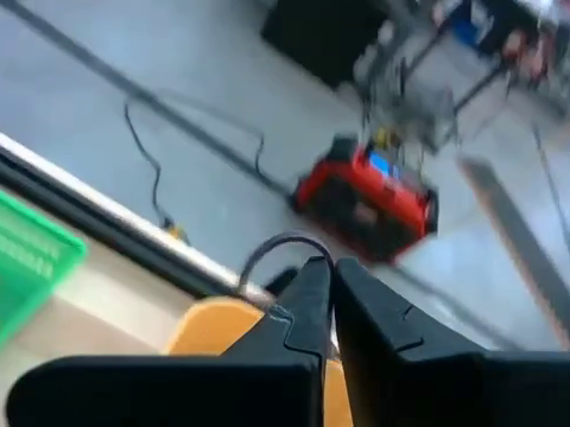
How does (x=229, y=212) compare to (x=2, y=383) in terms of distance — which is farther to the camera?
(x=229, y=212)

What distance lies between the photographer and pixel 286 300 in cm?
7.8

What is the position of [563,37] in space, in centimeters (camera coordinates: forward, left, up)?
(216.8, -163.4, 103.4)

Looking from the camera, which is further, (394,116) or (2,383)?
(394,116)

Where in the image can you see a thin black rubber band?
(277, 247)

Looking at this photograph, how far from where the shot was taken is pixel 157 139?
60.47 inches

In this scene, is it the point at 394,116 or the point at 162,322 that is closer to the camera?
the point at 162,322

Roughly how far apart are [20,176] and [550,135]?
5.458 m

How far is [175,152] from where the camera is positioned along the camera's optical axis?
1.539 metres

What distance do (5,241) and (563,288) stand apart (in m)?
3.099

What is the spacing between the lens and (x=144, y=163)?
1.439 metres

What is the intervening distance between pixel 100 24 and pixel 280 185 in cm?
110.3

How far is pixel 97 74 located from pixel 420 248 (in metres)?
1.696

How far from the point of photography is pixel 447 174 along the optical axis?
2.605 metres

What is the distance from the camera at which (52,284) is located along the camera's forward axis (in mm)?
239

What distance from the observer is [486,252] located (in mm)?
2292

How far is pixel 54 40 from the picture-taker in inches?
61.76

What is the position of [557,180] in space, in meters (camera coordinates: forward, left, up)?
(3.672, -2.687, 0.322)
